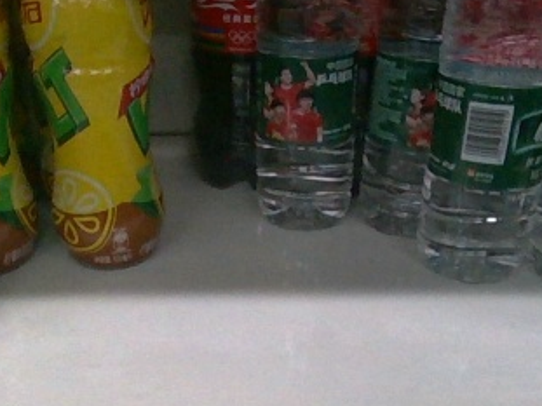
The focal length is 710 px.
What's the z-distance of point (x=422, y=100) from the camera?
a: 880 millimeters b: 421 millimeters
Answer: b
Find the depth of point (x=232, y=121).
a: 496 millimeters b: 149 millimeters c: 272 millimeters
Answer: a
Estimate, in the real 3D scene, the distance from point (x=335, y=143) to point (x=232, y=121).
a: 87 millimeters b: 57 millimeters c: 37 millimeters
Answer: a
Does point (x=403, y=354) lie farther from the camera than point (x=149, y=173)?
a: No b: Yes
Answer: a
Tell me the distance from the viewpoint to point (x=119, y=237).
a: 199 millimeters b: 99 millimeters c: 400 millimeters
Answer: c
